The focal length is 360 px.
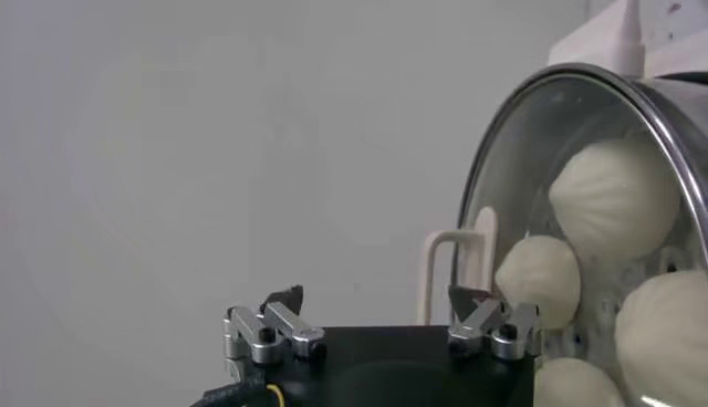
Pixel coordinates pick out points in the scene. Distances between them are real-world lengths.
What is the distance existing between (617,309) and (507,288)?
8.3 cm

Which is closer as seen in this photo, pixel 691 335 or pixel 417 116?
pixel 691 335

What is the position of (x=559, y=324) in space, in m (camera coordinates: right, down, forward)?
(0.163, 0.095, 0.291)

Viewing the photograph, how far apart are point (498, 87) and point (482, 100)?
3.1 centimetres

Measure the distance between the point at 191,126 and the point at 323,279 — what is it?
12.07 inches

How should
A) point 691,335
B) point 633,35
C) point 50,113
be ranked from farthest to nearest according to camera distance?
point 50,113
point 633,35
point 691,335

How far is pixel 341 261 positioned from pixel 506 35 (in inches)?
17.05

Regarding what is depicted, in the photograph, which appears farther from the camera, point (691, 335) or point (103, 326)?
point (103, 326)

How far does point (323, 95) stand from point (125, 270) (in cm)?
40.4

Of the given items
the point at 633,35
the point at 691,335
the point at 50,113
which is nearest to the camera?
the point at 691,335

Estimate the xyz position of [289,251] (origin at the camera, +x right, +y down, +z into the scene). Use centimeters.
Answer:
(-10.3, 6.7, 55.1)

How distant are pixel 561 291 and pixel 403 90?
1.243 feet

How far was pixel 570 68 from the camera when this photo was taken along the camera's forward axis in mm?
197

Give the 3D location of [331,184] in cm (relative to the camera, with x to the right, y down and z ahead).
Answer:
(-4.0, -3.5, 55.2)

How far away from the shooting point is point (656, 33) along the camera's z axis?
0.422 meters

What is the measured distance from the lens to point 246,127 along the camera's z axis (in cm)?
55.1

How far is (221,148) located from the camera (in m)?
0.550

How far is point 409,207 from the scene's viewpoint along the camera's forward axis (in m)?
0.554

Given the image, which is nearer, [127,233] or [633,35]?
[633,35]

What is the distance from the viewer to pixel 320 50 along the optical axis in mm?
556

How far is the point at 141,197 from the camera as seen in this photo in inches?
21.72

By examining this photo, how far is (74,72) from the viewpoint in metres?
0.550

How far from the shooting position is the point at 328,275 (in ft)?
1.816
